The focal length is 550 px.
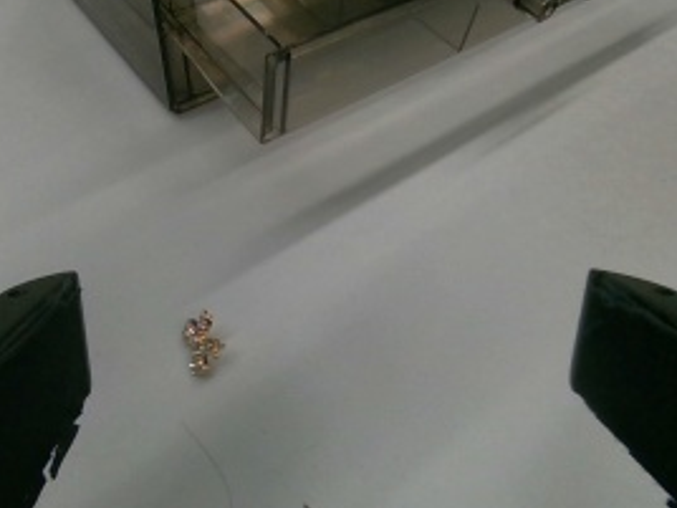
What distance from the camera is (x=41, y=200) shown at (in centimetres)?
17.7

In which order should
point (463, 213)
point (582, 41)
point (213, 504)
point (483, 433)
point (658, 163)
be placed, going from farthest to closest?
point (582, 41) > point (658, 163) > point (463, 213) > point (483, 433) > point (213, 504)

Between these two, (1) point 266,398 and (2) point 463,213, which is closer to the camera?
(1) point 266,398

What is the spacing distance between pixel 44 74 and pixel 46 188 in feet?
0.21

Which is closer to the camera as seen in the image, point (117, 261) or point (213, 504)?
point (213, 504)

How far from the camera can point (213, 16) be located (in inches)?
6.01

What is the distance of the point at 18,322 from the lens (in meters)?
0.07

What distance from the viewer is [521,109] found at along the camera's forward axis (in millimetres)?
232

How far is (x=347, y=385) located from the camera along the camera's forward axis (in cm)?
15.6

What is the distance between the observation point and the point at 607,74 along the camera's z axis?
0.25m

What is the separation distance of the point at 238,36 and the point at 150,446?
0.366 ft

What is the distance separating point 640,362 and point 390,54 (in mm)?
111

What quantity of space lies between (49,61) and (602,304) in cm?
22.4

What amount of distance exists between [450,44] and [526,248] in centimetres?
7.1

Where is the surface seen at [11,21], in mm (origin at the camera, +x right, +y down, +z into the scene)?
(-146, -104, 230)

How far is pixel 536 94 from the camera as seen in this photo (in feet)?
0.78

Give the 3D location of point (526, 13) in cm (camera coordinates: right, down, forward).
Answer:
(6.1, -7.9, 18.9)

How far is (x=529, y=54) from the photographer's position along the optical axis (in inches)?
9.99

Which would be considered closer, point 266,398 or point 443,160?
point 266,398

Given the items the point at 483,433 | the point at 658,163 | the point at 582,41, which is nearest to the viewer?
the point at 483,433

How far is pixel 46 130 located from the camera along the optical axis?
0.20 meters

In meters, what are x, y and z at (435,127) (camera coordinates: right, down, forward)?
(0.037, -0.049, 0.220)
